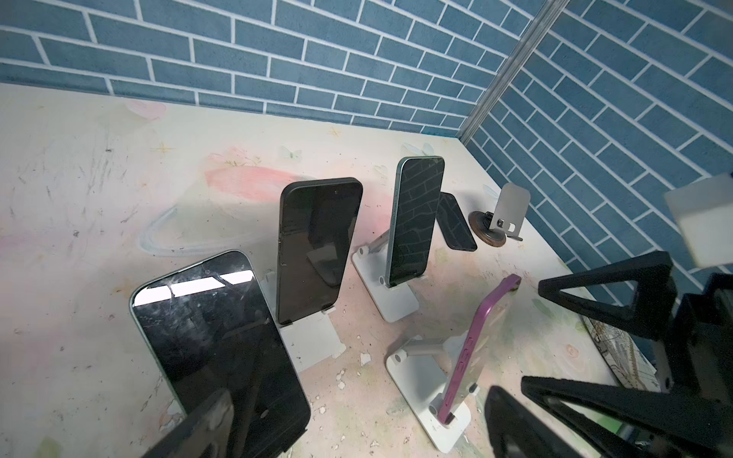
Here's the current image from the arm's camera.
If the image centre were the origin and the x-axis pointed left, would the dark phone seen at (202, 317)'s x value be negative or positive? Positive
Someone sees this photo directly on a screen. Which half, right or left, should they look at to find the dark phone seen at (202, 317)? Left
